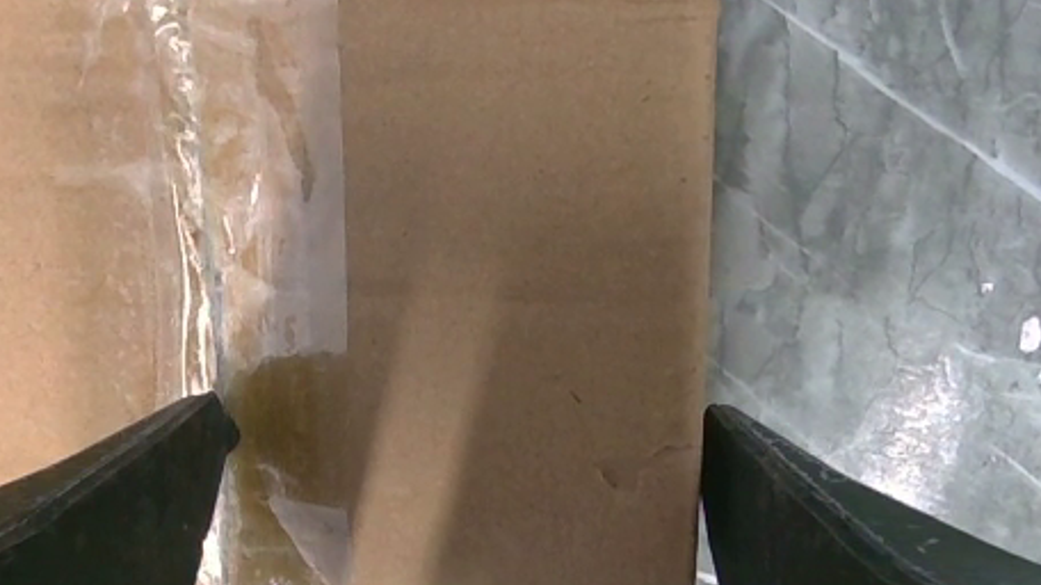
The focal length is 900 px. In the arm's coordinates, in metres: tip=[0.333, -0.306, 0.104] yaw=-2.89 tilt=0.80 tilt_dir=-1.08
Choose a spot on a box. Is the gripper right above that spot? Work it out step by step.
Box: at (364, 177)
Where the gripper would land: (459, 420)
Offset right in the picture ≈ -0.011 m
Offset up in the picture ≈ 0.039 m
Picture right, in the arm's axes = (cos(yaw), sin(yaw)) = (cos(-2.89), sin(-2.89)) = (-0.969, -0.249)
Picture up, in the arm's axes = (-sin(yaw), cos(yaw)) = (0.249, -0.969)
Move = offset right × picture right + offset up × picture up = -0.011 × (-0.969, -0.249) + 0.039 × (0.249, -0.969) = (0.020, -0.035) m
New position = tip + move = (0.333, -0.306) + (0.020, -0.035) = (0.353, -0.341) m
Distance to move = √(0.020² + (-0.035)²) = 0.040 m
Lined up (within 0.02 m)? 0.040 ≥ 0.02, so no
